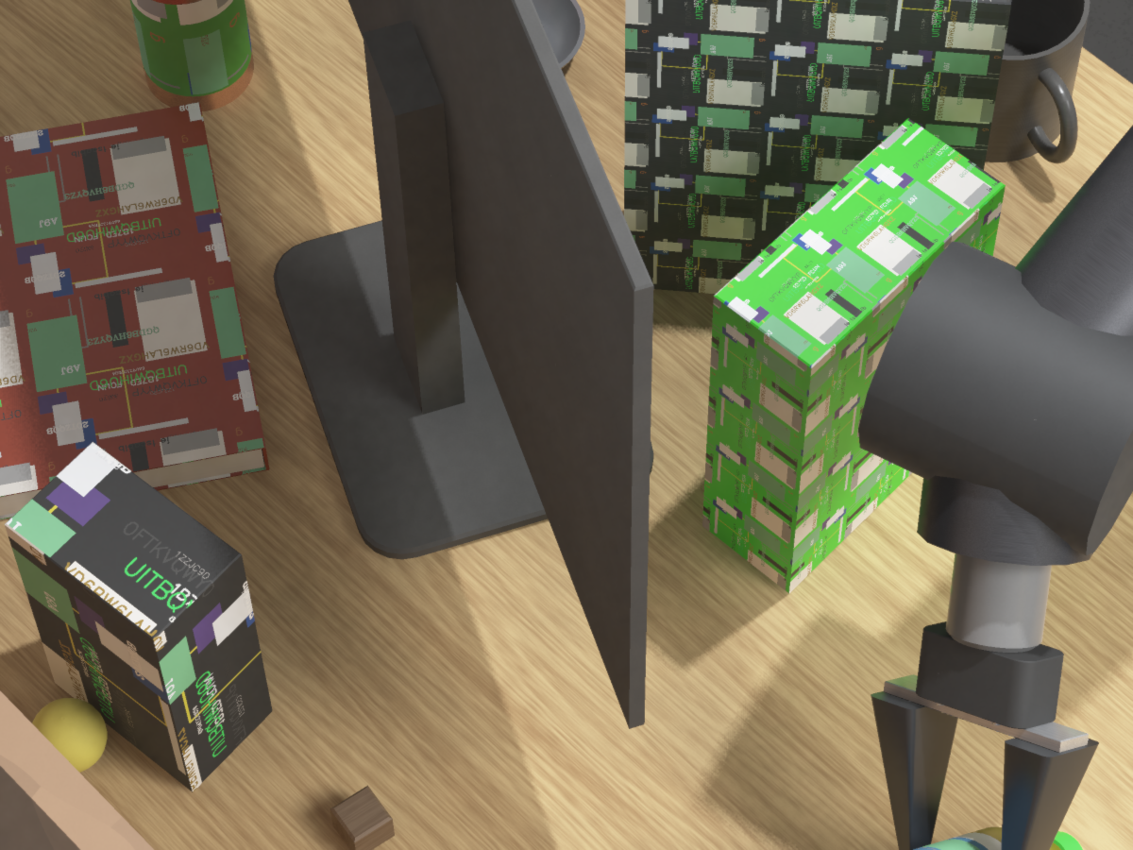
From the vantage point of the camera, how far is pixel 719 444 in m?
1.65

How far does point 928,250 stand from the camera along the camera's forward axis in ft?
5.09

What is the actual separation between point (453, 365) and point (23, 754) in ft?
1.84

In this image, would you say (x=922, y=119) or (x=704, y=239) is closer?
(x=922, y=119)

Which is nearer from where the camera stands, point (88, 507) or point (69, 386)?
point (88, 507)

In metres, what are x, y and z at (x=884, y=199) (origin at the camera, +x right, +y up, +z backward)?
(0.159, 0.112, -1.570)

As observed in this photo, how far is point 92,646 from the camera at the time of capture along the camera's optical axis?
158.3cm

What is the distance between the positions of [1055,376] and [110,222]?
63.5 cm

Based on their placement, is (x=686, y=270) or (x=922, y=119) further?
(x=686, y=270)

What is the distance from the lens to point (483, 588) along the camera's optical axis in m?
1.71

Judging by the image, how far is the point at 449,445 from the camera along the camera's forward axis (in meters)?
1.75

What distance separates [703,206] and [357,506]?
0.25m

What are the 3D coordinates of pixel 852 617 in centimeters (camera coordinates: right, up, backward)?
(15.4, -10.4, -169.7)

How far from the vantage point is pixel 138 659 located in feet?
5.07

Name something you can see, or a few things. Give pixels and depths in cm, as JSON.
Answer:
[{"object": "ball", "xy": [74, 730], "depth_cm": 162.4}, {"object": "box", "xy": [143, 615], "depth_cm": 151.1}]

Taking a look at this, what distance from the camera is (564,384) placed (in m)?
1.43

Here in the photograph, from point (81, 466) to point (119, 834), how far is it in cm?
39.7

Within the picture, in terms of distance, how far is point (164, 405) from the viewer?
5.730 feet
